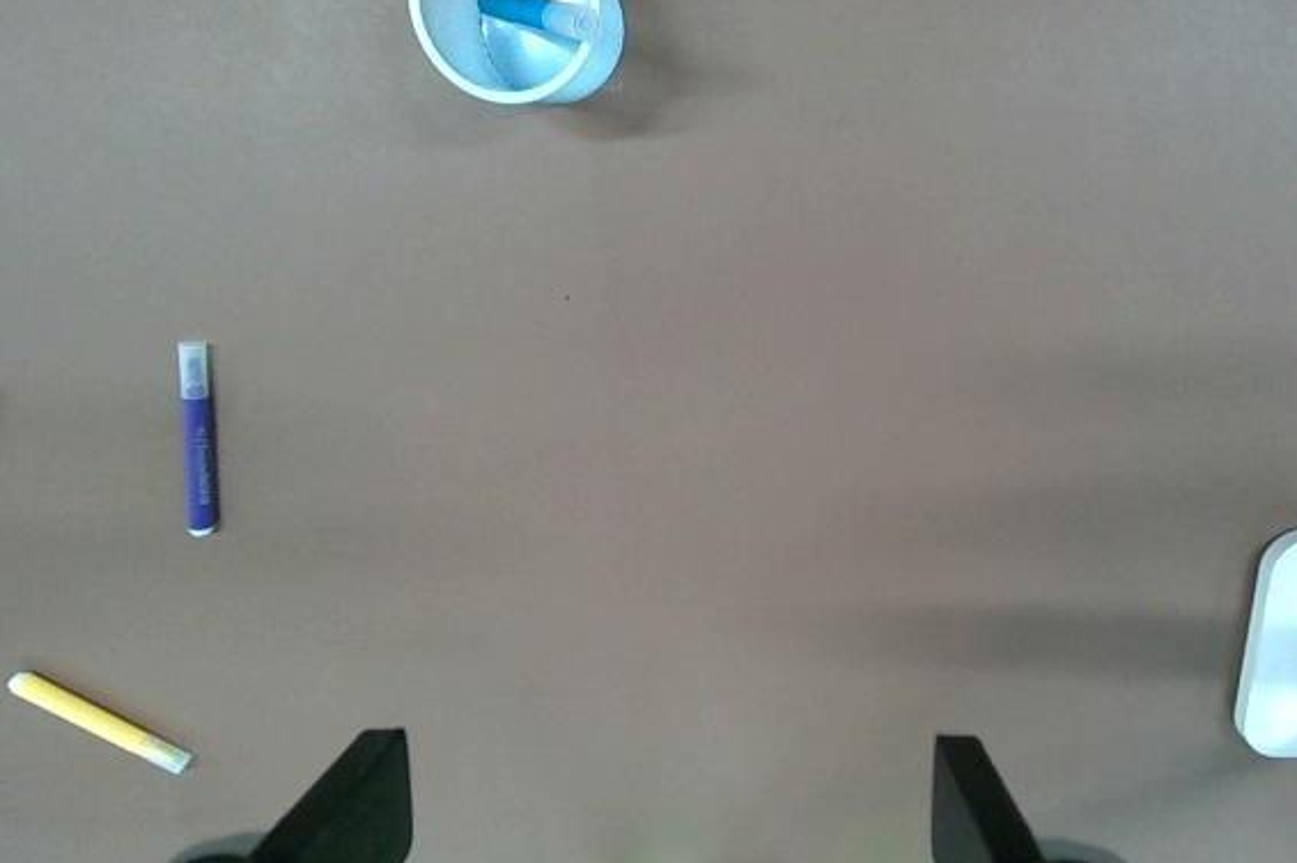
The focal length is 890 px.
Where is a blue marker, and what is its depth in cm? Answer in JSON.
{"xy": [200, 490], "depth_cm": 57.8}
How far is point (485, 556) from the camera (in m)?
0.597
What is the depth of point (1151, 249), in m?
0.527
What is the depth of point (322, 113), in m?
0.514
